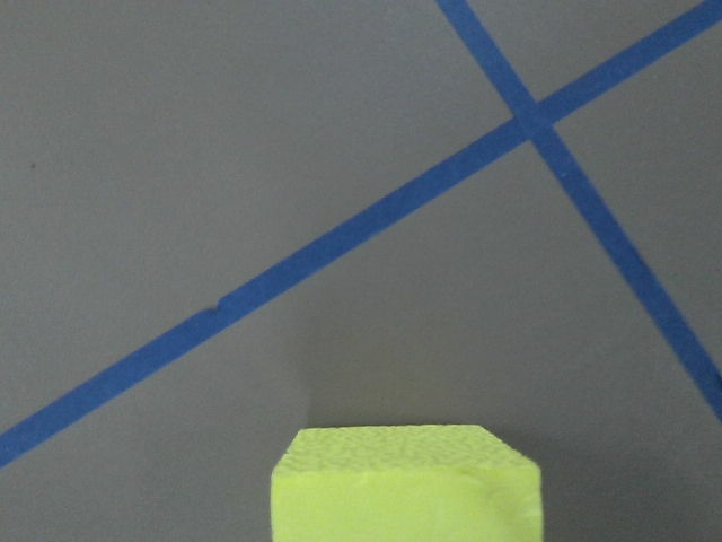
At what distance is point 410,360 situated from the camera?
7.33 inches

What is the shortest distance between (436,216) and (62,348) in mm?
142

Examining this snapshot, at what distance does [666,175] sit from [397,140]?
10.1cm

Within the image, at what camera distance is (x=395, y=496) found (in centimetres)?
12.1

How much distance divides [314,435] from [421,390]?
4.2cm

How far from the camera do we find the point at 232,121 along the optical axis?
19.6 centimetres

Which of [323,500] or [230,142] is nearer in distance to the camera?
[323,500]

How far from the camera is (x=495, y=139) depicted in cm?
19.6

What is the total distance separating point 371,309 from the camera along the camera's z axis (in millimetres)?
188

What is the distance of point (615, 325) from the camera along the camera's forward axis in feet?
0.62

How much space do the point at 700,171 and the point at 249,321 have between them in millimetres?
176

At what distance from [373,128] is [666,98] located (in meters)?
0.11

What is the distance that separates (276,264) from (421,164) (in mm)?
65

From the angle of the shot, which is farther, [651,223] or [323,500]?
[651,223]

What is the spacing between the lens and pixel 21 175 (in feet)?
0.63

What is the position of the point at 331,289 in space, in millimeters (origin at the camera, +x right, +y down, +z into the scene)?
(-11, 6, 189)

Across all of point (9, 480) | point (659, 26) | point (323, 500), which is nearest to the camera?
point (323, 500)

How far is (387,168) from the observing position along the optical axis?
195 mm

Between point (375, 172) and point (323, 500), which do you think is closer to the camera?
point (323, 500)

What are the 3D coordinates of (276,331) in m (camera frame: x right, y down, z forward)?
(-0.030, 0.021, 0.187)

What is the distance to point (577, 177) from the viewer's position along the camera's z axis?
195 millimetres

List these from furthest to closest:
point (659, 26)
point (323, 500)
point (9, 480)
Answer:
point (659, 26), point (9, 480), point (323, 500)

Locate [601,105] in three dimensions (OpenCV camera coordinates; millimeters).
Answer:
(92, -64, 199)
